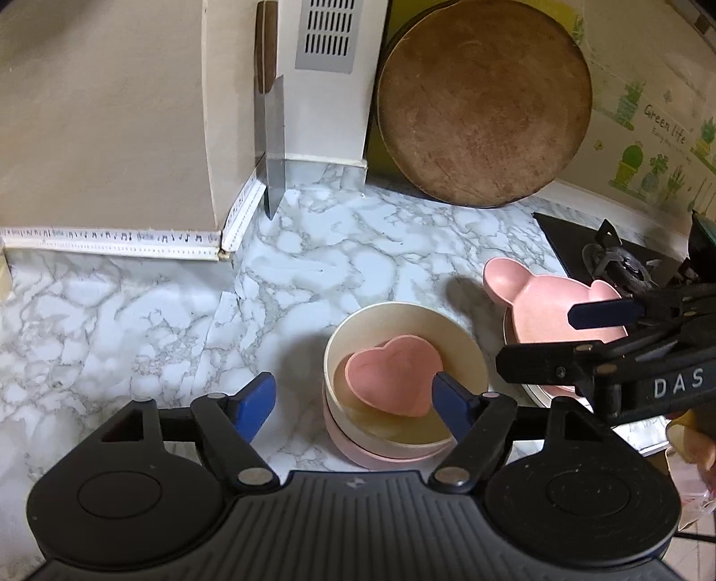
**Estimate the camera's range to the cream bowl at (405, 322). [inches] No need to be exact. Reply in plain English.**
The distance from the camera to the cream bowl at (405, 322) is 10in.

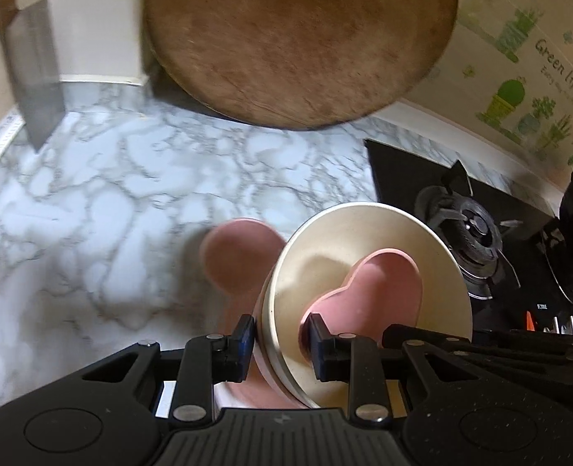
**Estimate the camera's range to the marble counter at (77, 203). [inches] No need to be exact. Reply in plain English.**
The distance from the camera to the marble counter at (77, 203) is 12in.

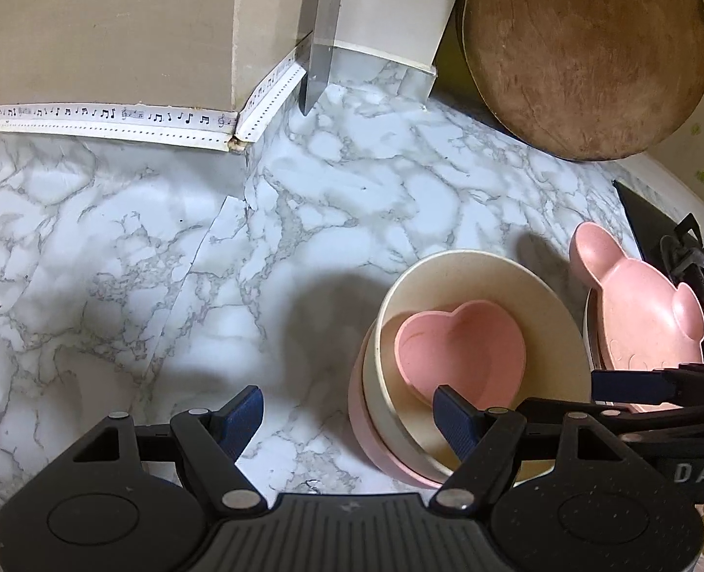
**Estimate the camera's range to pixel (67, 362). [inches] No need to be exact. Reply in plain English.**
The distance from the camera to pixel (67, 362) is 7in.

